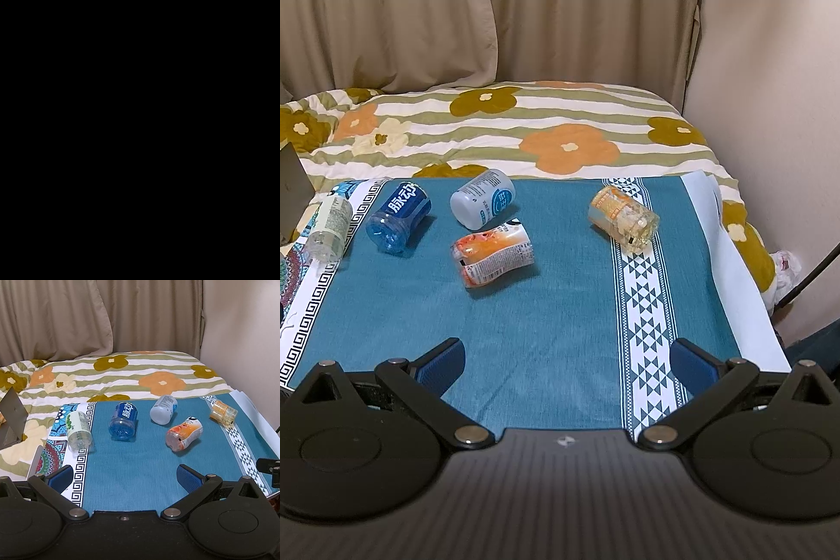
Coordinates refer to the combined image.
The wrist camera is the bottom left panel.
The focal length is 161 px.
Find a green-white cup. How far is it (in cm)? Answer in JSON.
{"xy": [79, 428], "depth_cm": 37.4}
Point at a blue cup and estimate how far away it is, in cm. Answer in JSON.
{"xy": [123, 418], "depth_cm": 39.0}
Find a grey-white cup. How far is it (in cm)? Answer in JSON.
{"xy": [163, 411], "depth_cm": 41.2}
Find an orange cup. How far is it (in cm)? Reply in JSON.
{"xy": [184, 433], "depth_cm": 35.0}
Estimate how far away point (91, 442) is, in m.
0.421
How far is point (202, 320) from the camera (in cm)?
109.7
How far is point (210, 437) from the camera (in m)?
0.407
